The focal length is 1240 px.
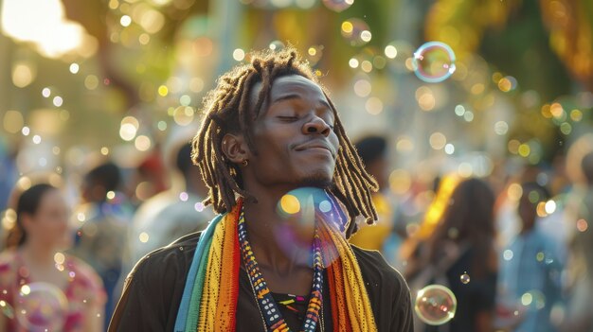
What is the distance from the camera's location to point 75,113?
36.4m

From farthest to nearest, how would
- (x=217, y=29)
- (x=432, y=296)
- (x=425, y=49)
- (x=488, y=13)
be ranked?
(x=488, y=13), (x=217, y=29), (x=425, y=49), (x=432, y=296)

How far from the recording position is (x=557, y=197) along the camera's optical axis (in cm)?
934

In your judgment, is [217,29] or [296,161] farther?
[217,29]

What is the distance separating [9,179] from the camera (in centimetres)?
1126

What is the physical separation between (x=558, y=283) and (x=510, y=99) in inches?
565

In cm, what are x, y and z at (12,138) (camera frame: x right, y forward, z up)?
(-369, 1608, 36)

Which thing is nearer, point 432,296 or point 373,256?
point 373,256

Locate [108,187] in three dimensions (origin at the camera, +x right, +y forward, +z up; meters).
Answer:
(-1.28, 8.43, -0.15)

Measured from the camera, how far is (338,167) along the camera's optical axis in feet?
13.0

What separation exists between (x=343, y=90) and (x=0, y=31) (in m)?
10.3

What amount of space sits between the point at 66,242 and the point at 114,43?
17.5 m

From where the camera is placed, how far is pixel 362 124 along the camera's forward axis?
2583cm

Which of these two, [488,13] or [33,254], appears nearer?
[33,254]

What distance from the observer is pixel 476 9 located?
2162 centimetres

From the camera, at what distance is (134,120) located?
15.7m

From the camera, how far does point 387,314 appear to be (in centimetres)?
357

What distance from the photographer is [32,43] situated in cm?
2850

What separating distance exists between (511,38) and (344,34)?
16.0 meters

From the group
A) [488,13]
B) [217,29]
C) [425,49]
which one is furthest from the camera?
[488,13]

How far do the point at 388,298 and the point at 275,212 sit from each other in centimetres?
42

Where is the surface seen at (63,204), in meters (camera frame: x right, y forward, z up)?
(-1.24, 6.61, -0.21)

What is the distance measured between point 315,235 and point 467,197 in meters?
3.11
